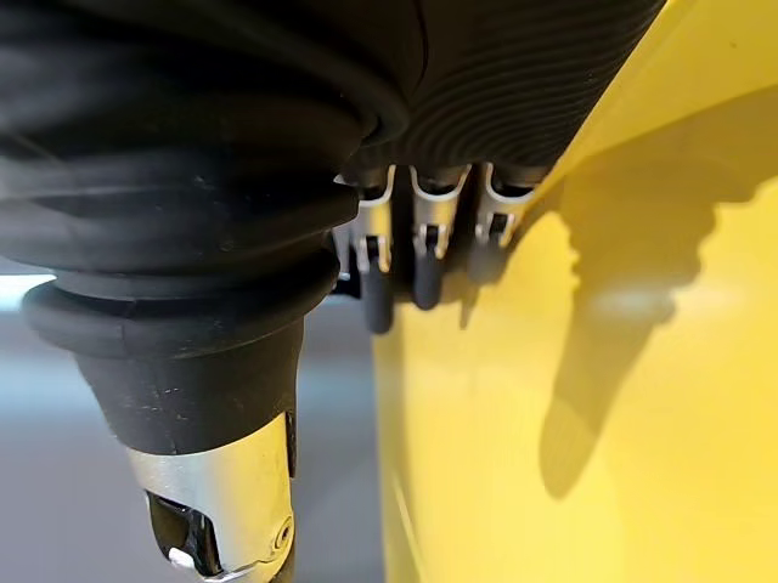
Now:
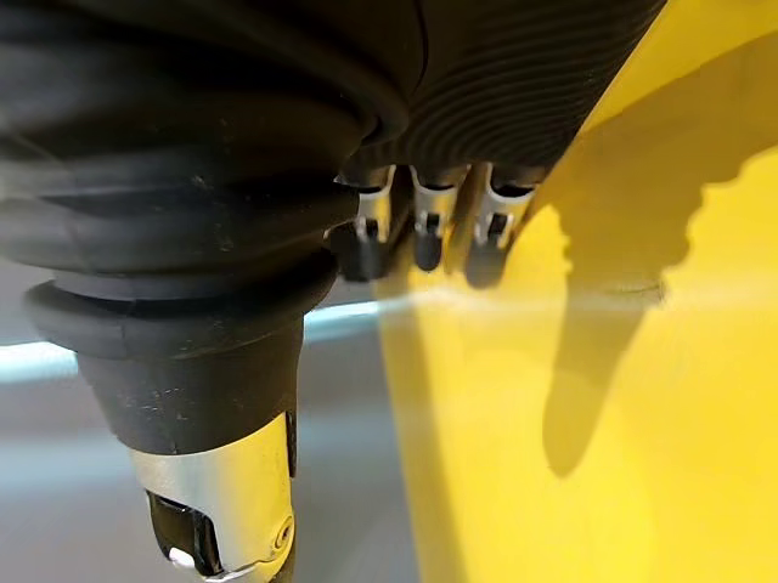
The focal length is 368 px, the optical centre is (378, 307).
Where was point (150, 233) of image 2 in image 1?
on the gripper
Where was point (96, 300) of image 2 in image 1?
on the gripper
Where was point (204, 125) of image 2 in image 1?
on the gripper
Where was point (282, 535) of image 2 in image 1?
on the gripper
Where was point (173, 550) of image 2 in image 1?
on the gripper
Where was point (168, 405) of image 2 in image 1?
on the gripper
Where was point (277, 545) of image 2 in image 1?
on the gripper
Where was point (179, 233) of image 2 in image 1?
on the gripper
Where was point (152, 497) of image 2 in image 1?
on the gripper
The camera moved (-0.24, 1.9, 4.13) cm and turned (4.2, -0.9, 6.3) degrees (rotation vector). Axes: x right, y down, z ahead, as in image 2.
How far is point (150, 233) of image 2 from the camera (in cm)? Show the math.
In image 1: it moves with the camera, so can't triangulate
Depth ≈ 4.7 cm
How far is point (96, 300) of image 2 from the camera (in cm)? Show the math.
In image 1: it moves with the camera, so can't triangulate
Depth ≈ 5.4 cm
